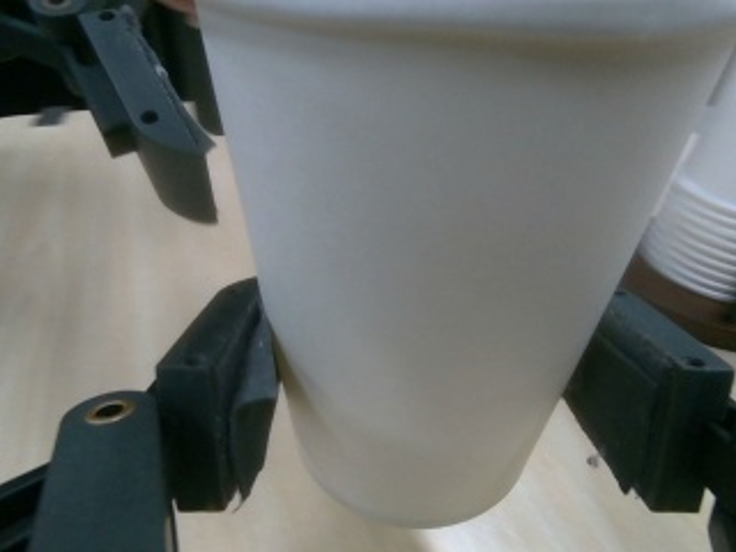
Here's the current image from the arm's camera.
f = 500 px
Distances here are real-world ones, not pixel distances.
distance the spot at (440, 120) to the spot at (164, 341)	0.197 m
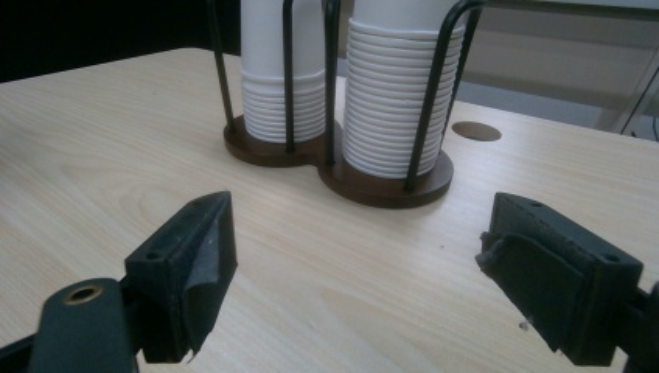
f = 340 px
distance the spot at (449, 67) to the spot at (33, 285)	0.271 m
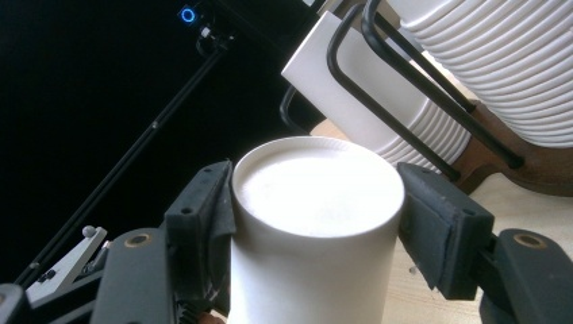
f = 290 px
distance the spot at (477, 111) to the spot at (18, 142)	1.513 m
